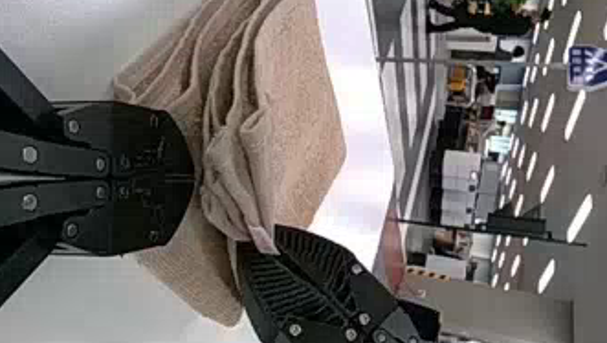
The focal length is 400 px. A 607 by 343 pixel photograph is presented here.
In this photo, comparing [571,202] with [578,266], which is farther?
[571,202]

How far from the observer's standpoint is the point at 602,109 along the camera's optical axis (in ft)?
17.156

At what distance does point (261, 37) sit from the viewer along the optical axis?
0.212m

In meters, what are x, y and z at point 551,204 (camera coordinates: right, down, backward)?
(4.257, 0.566, -6.542)

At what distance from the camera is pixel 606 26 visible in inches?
236.02

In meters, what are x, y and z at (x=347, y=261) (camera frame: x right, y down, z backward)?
(0.022, 0.045, -0.197)

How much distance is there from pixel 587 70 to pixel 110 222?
11.079 ft

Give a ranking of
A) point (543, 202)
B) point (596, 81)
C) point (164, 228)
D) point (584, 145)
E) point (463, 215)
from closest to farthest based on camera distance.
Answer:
point (164, 228)
point (596, 81)
point (584, 145)
point (543, 202)
point (463, 215)

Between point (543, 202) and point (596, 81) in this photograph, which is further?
point (543, 202)

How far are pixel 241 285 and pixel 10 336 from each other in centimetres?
9.5

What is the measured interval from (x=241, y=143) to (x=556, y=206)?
24.313ft

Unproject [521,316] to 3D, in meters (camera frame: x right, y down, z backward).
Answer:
(2.900, 1.926, -5.050)

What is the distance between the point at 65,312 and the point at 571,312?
618.1 cm

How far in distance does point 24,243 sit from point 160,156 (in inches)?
2.35

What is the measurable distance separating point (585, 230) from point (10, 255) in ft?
20.888

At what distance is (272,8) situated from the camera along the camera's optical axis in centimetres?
22.6

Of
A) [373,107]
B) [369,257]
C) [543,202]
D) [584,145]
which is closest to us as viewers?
[373,107]

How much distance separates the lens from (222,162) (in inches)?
6.76

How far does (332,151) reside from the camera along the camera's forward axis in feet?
1.099

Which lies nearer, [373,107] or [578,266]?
[373,107]

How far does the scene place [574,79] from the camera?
2.685m

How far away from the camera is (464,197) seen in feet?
25.504

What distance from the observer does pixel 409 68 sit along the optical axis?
4914mm
